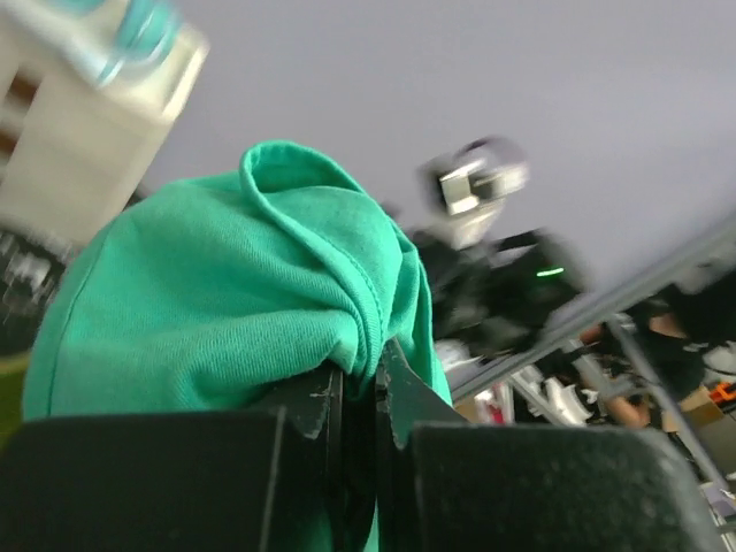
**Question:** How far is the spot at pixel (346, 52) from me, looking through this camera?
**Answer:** 0.700 metres

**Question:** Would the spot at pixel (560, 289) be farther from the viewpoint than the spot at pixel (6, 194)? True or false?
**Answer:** false

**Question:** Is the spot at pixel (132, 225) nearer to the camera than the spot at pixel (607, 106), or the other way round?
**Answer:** the spot at pixel (132, 225)

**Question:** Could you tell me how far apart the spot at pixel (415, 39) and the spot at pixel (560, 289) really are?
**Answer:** 0.491 metres

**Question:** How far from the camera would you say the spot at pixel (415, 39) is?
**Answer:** 0.672 metres

